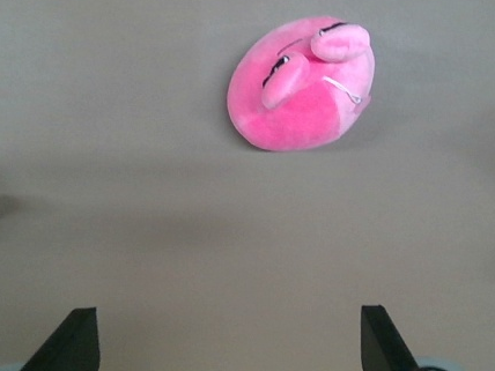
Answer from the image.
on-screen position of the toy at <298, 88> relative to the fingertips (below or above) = above
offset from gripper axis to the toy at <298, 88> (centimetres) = right 5.6, up 8.9
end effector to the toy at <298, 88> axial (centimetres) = 32.9
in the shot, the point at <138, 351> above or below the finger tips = below
